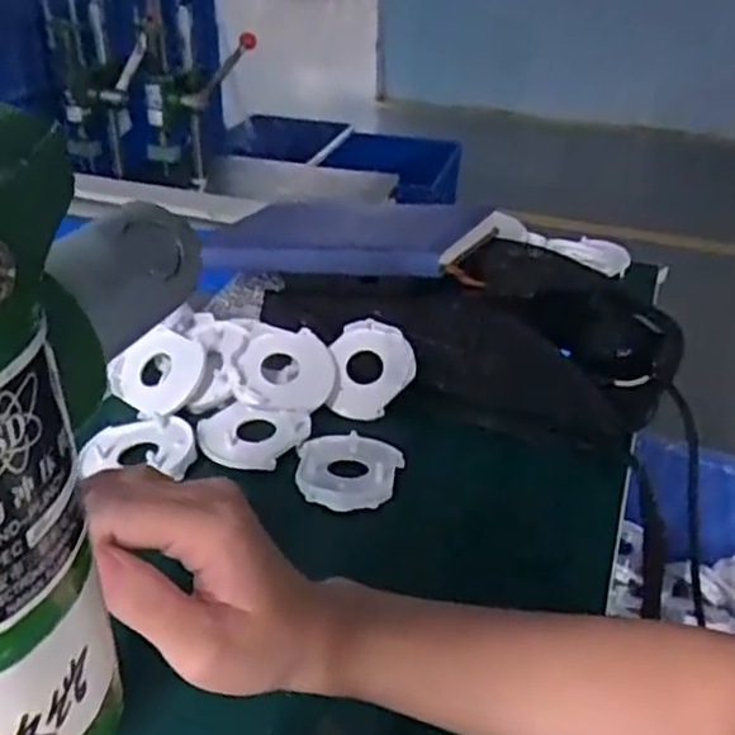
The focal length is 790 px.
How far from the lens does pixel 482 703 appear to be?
30.7 centimetres

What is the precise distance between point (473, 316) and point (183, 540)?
33.0 cm

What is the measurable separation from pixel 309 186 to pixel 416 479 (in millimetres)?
1501

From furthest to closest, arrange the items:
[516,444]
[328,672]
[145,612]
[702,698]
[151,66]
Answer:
[151,66] > [516,444] > [702,698] > [328,672] > [145,612]

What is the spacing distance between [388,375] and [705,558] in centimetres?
48.2

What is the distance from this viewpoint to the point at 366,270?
54.6 cm

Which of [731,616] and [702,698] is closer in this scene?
[702,698]

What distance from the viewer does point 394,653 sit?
0.298 m

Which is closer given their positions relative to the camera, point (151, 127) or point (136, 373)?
point (136, 373)

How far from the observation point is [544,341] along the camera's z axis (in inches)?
22.12

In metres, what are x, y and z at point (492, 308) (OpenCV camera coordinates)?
(0.088, -0.041, 0.553)

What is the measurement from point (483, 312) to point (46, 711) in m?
0.463

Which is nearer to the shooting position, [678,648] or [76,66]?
[678,648]

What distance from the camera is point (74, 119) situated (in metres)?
1.471

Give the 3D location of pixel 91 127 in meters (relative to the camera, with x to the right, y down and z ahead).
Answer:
(-0.520, -0.453, 1.487)

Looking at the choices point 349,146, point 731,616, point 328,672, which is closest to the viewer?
point 328,672

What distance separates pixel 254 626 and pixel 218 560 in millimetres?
25

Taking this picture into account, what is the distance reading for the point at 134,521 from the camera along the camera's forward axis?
0.256m

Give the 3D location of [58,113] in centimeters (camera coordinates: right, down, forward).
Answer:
(-58.6, -48.3, 149.9)

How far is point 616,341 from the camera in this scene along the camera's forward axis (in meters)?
0.577

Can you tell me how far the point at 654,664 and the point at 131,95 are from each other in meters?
1.408

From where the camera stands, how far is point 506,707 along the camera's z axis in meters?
0.309

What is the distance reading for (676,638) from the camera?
33.5 cm
